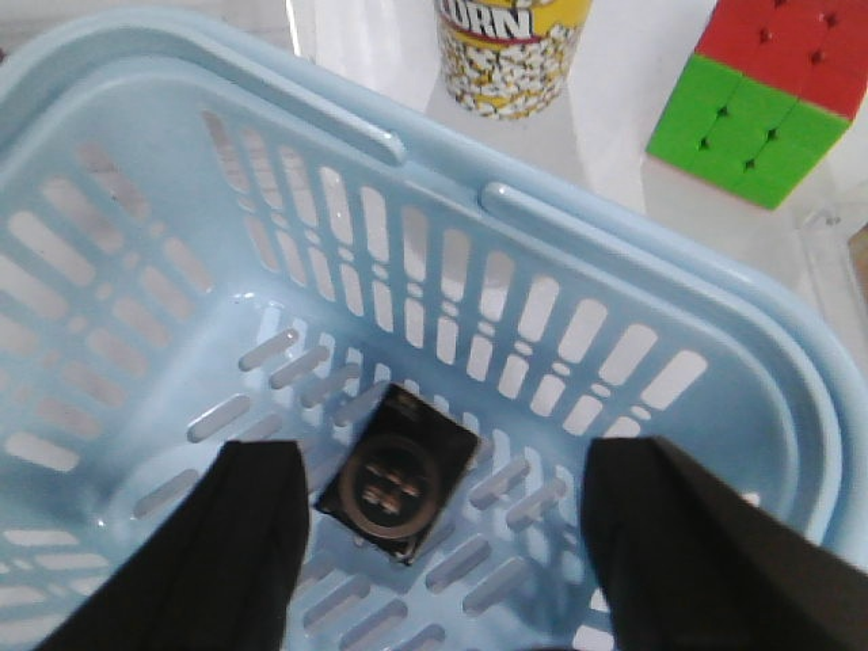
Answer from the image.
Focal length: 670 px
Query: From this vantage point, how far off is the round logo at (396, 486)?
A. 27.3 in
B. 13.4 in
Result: B.
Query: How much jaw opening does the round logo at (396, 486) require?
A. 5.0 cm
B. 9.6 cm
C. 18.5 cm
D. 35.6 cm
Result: A.
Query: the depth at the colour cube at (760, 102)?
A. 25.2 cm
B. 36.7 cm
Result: B.
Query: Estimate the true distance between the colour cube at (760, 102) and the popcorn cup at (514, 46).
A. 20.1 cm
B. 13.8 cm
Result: B.
